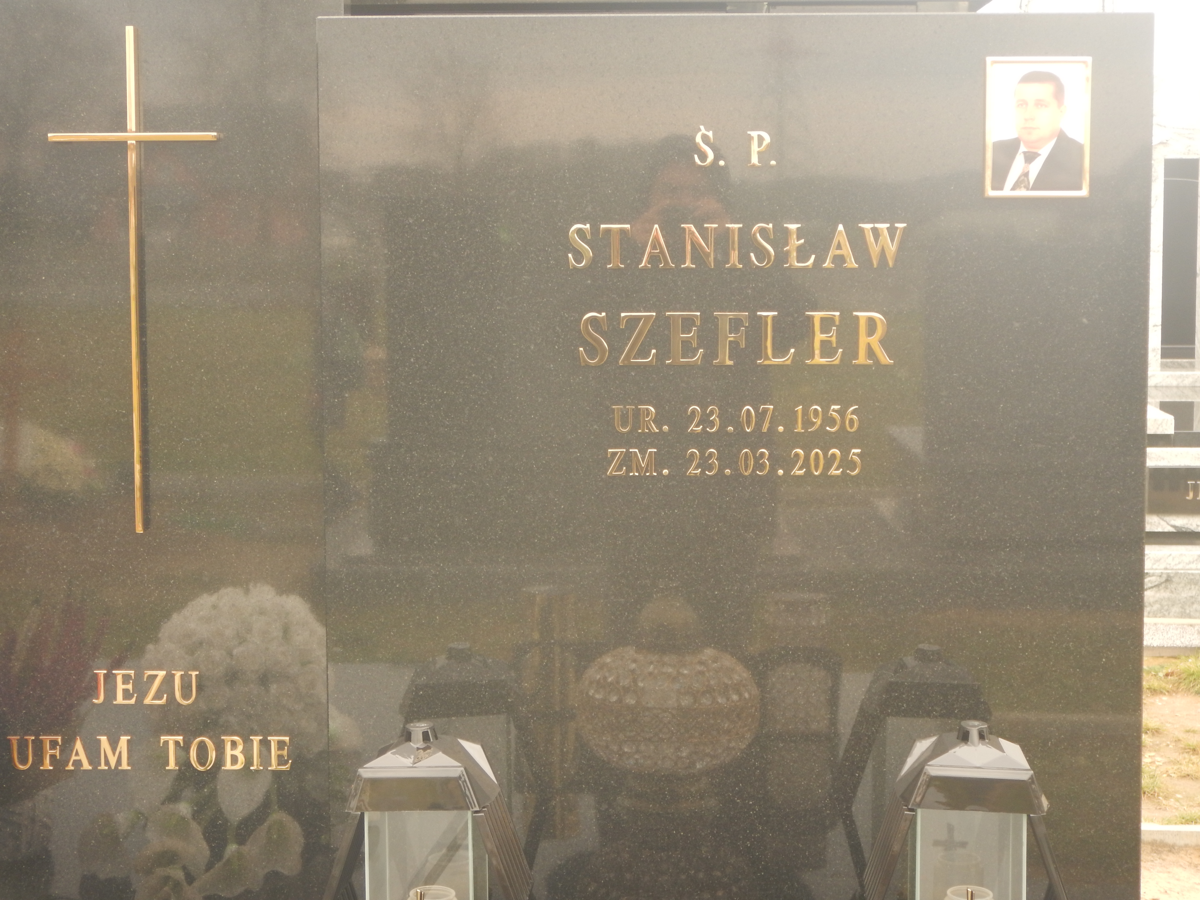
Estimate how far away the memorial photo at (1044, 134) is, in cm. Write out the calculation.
Endpoints: (1037, 56), (1037, 196)
Actual span ~ 16.0 cm
Span in the image = 196 - 56 = 140 px
Focal length ~ 2320 px
Distance = focal length * actual span / span in the image = 2320 * 16.0 / 140 = 265.1 cm
